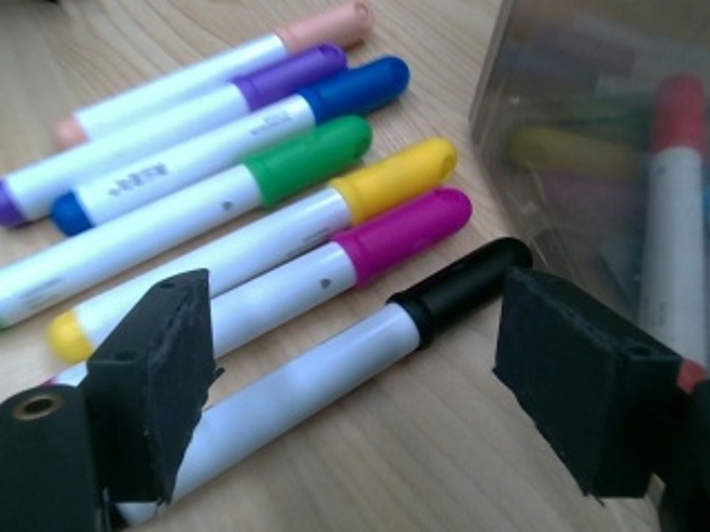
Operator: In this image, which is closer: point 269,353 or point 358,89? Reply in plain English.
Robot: Out of point 269,353 and point 358,89, closest to the camera is point 269,353.
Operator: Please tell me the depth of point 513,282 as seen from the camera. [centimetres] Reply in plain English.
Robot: In this image, the depth of point 513,282 is roughly 9.5 centimeters.
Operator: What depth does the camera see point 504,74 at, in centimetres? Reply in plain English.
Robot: Along the camera's viewing axis, point 504,74 is 15.2 centimeters out.
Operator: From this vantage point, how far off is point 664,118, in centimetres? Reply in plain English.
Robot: Seen from the camera, point 664,118 lies at a depth of 10.0 centimeters.
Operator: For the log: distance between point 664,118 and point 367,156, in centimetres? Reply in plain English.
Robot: The direct distance between point 664,118 and point 367,156 works out to 9.6 centimeters.
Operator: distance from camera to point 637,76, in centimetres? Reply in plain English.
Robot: The photo places point 637,76 at a depth of 10.4 centimeters.
